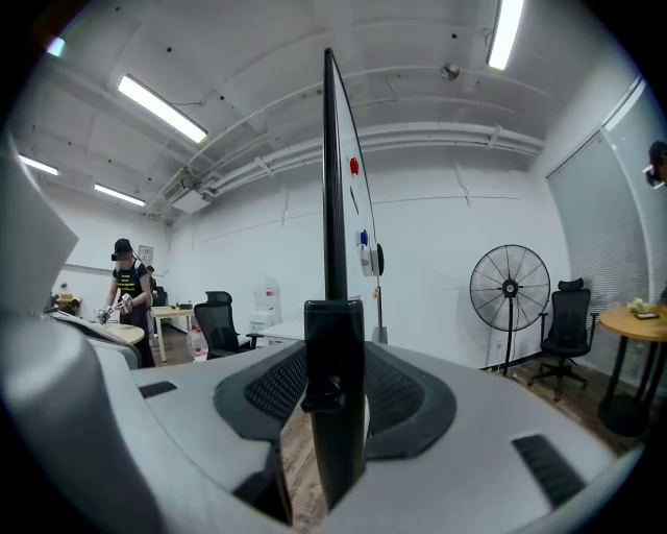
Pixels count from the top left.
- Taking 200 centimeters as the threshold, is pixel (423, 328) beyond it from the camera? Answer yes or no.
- No
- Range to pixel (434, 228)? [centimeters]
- Around 165.8 centimeters
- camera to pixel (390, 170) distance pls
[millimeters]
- Around 1893 millimeters
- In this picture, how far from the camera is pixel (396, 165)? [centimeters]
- Around 187.8 centimeters
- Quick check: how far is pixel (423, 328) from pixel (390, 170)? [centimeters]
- Around 204.7 centimeters
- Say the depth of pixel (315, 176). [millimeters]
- Around 2197 millimeters
